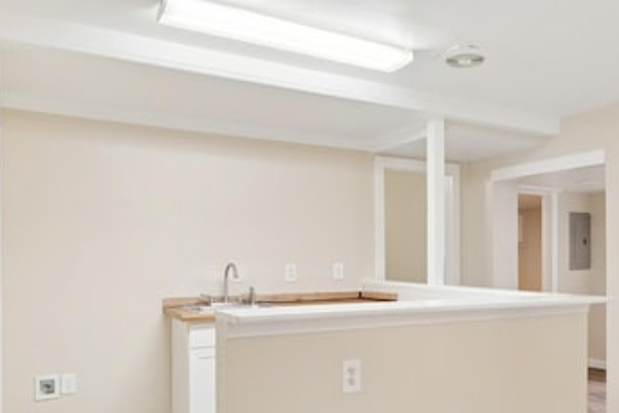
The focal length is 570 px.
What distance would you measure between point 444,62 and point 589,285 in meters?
4.15

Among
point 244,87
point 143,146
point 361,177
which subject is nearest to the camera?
point 244,87

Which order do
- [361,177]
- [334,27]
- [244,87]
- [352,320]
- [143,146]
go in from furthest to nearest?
[361,177]
[143,146]
[244,87]
[334,27]
[352,320]

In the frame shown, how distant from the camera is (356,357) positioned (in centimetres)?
205

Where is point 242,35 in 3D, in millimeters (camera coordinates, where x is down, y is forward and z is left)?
(-749, 2714, 275)

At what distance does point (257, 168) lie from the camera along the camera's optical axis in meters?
4.41

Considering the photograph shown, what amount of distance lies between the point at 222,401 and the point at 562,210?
5010 millimetres

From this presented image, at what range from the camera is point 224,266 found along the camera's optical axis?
166 inches

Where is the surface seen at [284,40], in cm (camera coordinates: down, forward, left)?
(-75, 278, 10)

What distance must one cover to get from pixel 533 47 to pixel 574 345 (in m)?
1.50

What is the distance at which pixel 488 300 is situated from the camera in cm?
257

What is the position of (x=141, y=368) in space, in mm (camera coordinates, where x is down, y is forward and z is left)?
(1088, 3923, 1090)

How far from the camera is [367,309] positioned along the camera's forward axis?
2048 mm

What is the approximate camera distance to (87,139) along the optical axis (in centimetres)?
394

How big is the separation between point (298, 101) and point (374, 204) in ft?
4.82

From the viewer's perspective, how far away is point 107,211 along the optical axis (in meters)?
3.95

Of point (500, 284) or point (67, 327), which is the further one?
point (500, 284)

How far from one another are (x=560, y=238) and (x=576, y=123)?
6.83ft

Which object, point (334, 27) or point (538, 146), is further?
point (538, 146)

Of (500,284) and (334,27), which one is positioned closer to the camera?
(334,27)

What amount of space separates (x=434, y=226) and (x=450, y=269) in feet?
5.86

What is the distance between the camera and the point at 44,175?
3.83m

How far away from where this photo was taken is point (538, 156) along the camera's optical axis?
442cm
